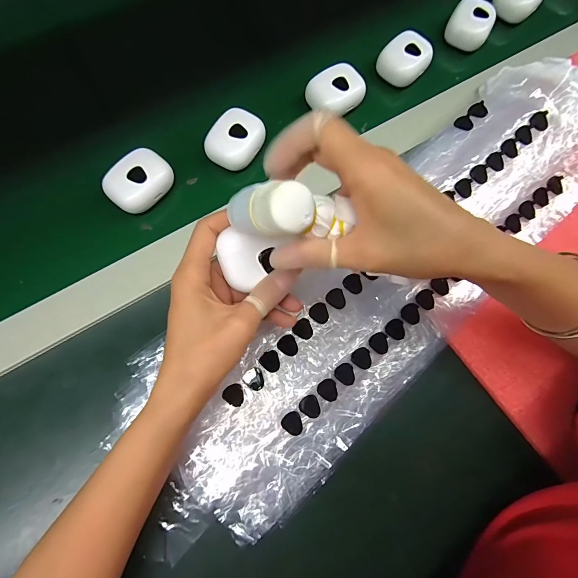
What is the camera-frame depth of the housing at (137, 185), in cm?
31.2
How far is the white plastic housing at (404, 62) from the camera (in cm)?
36.6
